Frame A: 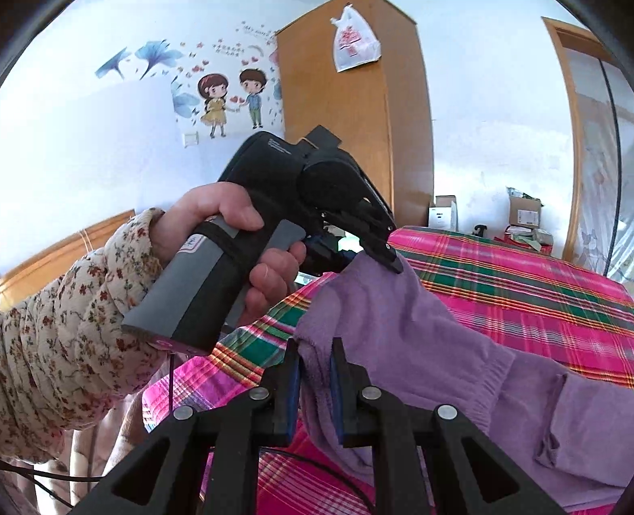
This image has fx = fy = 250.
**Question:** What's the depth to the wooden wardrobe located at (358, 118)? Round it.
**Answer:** 1.16 meters

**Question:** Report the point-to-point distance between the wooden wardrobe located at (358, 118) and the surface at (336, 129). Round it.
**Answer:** 0.17 meters

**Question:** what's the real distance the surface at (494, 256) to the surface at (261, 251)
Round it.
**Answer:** 0.58 meters

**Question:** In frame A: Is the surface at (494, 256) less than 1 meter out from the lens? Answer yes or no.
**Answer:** Yes

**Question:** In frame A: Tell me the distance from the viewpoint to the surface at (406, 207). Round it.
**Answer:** 1.33 meters

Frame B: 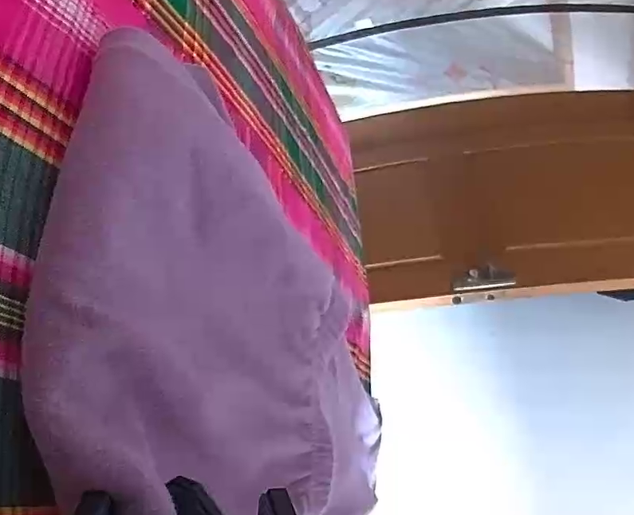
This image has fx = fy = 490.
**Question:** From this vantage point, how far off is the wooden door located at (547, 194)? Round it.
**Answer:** 1.51 meters

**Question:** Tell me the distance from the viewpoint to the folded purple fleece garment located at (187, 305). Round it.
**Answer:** 0.17 meters

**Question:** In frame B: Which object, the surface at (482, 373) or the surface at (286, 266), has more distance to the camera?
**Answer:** The surface at (482, 373)

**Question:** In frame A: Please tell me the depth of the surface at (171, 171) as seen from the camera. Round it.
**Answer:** 1.19 meters

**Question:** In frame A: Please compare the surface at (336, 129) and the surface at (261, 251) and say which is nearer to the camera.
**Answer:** The surface at (261, 251)

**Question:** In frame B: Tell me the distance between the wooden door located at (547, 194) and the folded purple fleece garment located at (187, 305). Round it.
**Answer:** 1.59 meters

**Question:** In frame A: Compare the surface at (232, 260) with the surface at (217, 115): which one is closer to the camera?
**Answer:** The surface at (232, 260)

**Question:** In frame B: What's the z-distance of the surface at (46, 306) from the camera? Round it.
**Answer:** 0.12 meters

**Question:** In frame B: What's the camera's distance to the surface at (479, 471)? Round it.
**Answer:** 1.35 meters

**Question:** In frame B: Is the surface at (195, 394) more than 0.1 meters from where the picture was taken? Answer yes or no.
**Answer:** Yes

